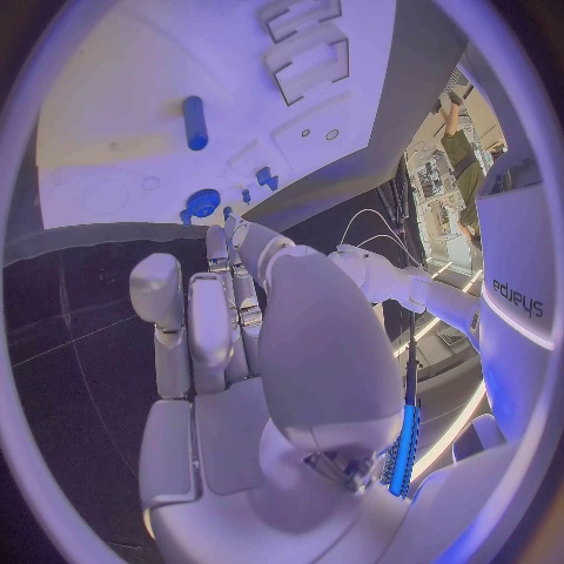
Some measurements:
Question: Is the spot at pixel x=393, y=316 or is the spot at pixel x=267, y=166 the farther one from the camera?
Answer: It would be the spot at pixel x=393, y=316.

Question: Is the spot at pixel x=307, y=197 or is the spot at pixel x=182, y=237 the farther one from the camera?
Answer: It would be the spot at pixel x=307, y=197.

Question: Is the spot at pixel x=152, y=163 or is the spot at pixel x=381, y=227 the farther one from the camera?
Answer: It would be the spot at pixel x=381, y=227.

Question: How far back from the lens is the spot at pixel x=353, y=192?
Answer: The camera is 0.538 m from the spot at pixel x=353, y=192.

